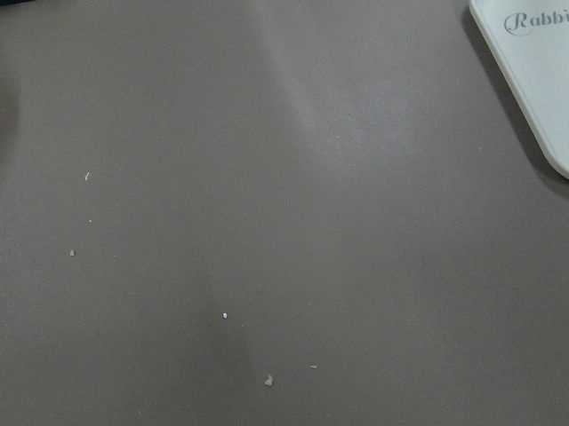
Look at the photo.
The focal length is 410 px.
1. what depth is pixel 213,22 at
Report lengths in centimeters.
36.8 centimeters.
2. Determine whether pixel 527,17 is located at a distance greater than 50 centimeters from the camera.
No
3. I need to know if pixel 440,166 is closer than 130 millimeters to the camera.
No
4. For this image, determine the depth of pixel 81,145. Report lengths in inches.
Somewhere near 12.4 inches.
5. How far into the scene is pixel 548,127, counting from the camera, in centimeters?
32.1 centimeters or so.
